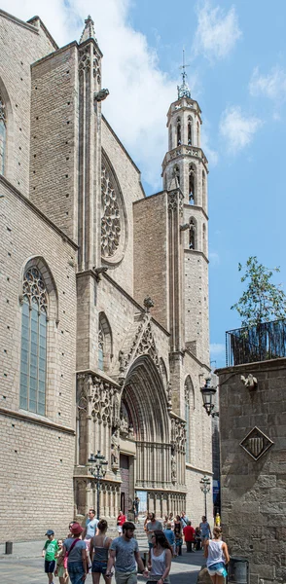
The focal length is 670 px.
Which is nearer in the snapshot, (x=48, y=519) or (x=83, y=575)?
(x=83, y=575)

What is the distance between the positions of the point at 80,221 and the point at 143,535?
1058cm

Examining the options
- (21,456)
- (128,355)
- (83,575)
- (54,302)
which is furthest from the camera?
(128,355)

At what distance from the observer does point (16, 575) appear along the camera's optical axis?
36.4ft

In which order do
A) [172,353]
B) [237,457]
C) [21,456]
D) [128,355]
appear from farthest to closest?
[172,353] → [128,355] → [21,456] → [237,457]

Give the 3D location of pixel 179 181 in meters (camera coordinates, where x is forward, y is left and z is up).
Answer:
(39.38, -2.13, 6.46)

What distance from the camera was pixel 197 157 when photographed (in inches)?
1583

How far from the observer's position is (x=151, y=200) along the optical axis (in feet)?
105

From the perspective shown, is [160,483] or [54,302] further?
[160,483]

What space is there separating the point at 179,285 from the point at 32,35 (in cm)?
1238

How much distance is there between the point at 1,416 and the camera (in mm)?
15617

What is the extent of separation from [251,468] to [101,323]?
1205 cm

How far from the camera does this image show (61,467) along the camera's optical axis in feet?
60.0

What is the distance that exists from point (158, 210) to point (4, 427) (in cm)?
1785

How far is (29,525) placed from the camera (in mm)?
16391

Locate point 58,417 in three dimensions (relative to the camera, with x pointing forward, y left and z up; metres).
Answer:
(18.58, 2.32, -3.45)

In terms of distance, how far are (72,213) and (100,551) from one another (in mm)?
14607

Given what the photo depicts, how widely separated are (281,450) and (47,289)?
9969 millimetres

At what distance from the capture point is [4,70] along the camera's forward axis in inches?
863

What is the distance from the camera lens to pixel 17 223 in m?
17.6

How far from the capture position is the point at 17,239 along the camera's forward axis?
17609 millimetres

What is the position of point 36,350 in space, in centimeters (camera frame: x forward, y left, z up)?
(1812, 287, -158)

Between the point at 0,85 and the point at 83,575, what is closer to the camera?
the point at 83,575
